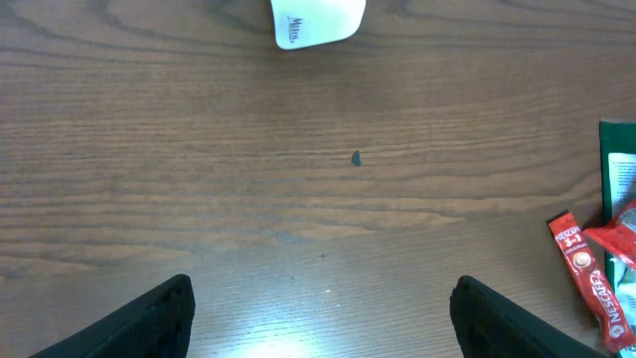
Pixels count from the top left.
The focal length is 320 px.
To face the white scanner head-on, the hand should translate 0.2 in left and 2.8 in up.
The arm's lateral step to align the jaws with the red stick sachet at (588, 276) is 11.8 in right.
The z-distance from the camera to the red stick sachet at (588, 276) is 14.0 in.
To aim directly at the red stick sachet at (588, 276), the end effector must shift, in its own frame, down.
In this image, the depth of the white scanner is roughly 12.0 in.
